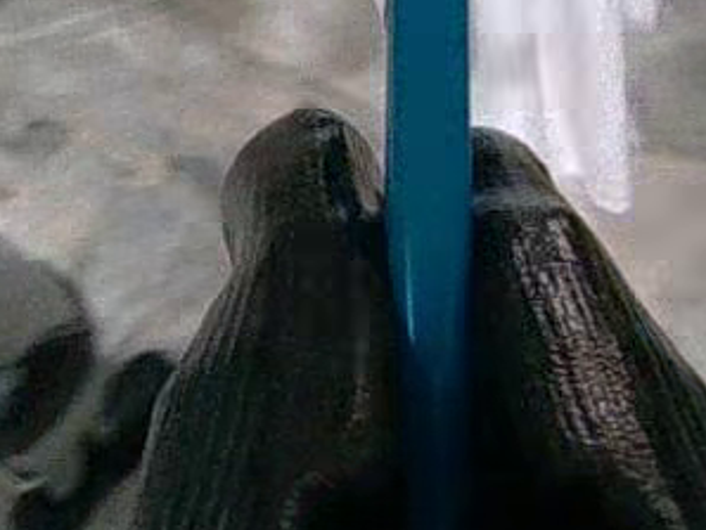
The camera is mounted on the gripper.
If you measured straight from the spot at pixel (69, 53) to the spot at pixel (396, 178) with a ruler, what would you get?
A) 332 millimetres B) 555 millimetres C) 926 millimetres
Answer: C
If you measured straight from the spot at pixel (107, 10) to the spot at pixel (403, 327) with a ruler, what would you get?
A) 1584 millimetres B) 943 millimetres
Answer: B
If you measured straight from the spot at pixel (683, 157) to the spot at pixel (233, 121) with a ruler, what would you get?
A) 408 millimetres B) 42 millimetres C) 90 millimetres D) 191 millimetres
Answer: A
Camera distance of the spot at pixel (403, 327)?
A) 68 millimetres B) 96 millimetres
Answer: A
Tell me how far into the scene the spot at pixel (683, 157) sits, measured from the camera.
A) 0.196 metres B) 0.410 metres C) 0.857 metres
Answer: C
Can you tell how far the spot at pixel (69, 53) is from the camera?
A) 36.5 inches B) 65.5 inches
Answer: A
